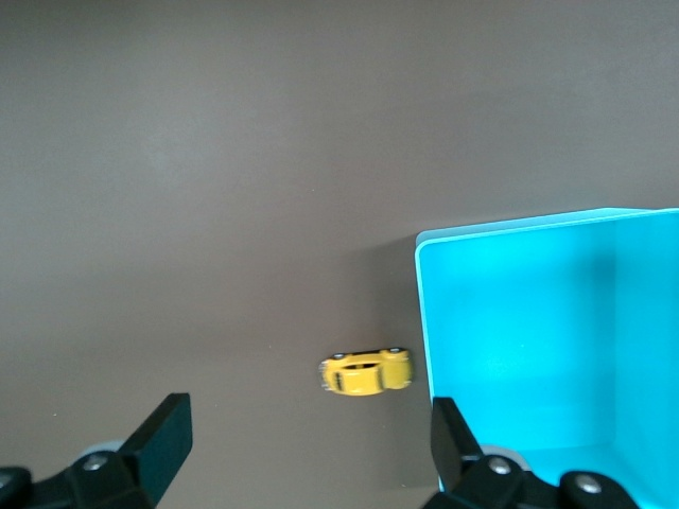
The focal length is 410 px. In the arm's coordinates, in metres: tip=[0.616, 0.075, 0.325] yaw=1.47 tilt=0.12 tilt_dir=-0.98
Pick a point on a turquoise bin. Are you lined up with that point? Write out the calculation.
Turquoise bin: pixel (550, 312)
Where the gripper would land: (356, 252)
Offset right in the picture ~ 0.229 m
Offset up in the picture ~ -0.070 m
Picture right, in the arm's axes = (cos(yaw), sin(yaw)) = (cos(1.47), sin(1.47)) = (0.101, 0.995)
Picture up, in the arm's axes = (-sin(yaw), cos(yaw)) = (-0.995, 0.101)
Move = offset right * picture right + offset up * picture up = 0.229 * (0.101, 0.995) + (-0.070) * (-0.995, 0.101) = (0.093, 0.221) m
New position = tip + move = (0.616, 0.075) + (0.093, 0.221) = (0.709, 0.296) m
Length of the move = sqrt(0.093**2 + 0.221**2) = 0.240 m
Lined up (within 0.02 m)? 0.240 >= 0.02, so no
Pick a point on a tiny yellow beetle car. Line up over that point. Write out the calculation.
Tiny yellow beetle car: pixel (362, 373)
Where the gripper would land: (356, 252)
Offset right in the picture ~ 0.008 m
Offset up in the picture ~ -0.138 m
Picture right, in the arm's axes = (cos(yaw), sin(yaw)) = (cos(1.47), sin(1.47)) = (0.101, 0.995)
Picture up, in the arm's axes = (-sin(yaw), cos(yaw)) = (-0.995, 0.101)
Move = offset right * picture right + offset up * picture up = 0.008 * (0.101, 0.995) + (-0.138) * (-0.995, 0.101) = (0.138, -0.006) m
New position = tip + move = (0.616, 0.075) + (0.138, -0.006) = (0.754, 0.069) m
Length of the move = sqrt(0.138**2 + (-0.006)**2) = 0.138 m
Lined up already (within 0.02 m)? 0.138 >= 0.02, so no
